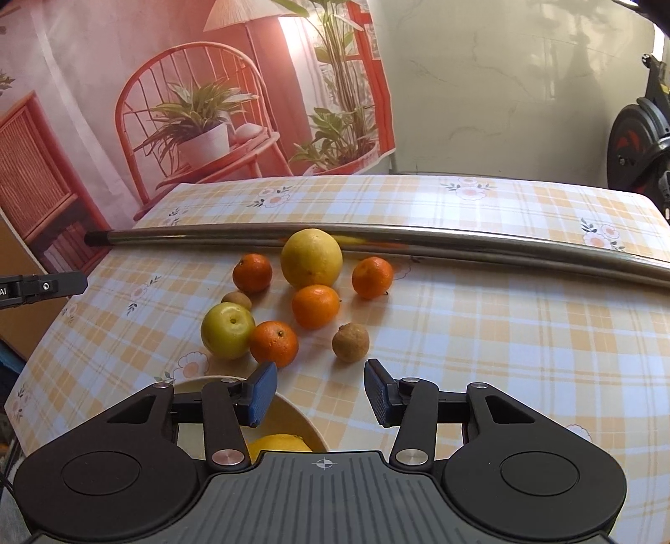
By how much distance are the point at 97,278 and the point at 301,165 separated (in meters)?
0.696

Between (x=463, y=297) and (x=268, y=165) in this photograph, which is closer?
(x=463, y=297)

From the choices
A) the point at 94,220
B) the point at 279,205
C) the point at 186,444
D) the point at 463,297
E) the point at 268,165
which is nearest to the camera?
the point at 186,444

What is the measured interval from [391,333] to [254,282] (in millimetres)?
138

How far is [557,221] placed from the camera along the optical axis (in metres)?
0.273

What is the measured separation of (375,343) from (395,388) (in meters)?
0.138

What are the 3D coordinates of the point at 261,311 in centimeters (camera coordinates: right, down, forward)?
(-5.6, 1.7, 29.3)

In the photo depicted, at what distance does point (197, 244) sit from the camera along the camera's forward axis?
1.305ft

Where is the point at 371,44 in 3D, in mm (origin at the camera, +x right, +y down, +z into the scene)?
(178, -868, 824)

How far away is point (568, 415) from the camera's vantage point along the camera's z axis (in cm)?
15.1

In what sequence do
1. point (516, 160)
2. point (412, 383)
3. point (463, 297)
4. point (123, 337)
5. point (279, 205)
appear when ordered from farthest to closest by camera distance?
point (516, 160) > point (279, 205) > point (123, 337) > point (463, 297) > point (412, 383)

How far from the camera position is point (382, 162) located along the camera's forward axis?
112.8 centimetres

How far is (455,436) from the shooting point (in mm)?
172

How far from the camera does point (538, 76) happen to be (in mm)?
766

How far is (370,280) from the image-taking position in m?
0.253

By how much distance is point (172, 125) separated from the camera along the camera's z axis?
620mm

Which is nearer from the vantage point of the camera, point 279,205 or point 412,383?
point 412,383

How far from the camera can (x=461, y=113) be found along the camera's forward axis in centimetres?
102.5

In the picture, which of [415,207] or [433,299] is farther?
[415,207]

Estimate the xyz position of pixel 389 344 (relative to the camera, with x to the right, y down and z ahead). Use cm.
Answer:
(5.3, 3.9, 23.5)

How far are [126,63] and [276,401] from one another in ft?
2.519

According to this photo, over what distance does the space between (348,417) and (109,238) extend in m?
0.537

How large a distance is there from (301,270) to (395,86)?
1.164 metres
